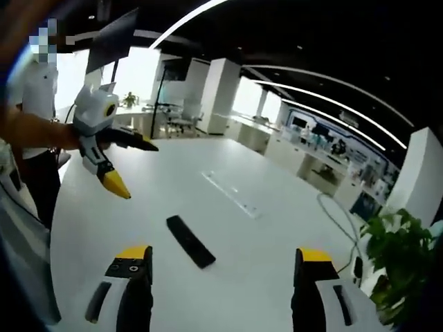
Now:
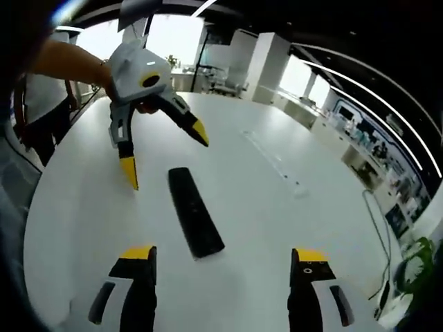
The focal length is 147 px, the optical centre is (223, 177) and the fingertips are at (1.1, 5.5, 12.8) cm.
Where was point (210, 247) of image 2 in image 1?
[204, 260]
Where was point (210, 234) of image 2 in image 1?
[202, 251]
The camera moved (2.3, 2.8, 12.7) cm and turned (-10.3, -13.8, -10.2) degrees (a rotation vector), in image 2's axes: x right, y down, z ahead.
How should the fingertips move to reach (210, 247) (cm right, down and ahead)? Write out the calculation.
In image 1: (204, 260)
Lens distortion: too large to triangulate
Depth by eye ~ 16.2 cm
Right of the camera ~ -1.6 cm
Down from the camera ~ 8.5 cm
From the fingertips = (right, down, depth) - fingertips = (-1.6, 8.5, 16.2) - (1.1, 5.5, 12.8) = (-2.7, 3.0, 3.4) cm
Between the fingers? no
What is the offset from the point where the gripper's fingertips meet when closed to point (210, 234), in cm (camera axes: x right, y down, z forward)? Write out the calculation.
In image 1: (202, 251)
Lens distortion: too large to triangulate
Depth by eye ~ 17.4 cm
Right of the camera ~ -1.6 cm
Down from the camera ~ 7.2 cm
From the fingertips = (right, down, depth) - fingertips = (-1.6, 7.2, 17.4) - (1.1, 5.5, 12.8) = (-2.7, 1.7, 4.6) cm
Between the fingers? no
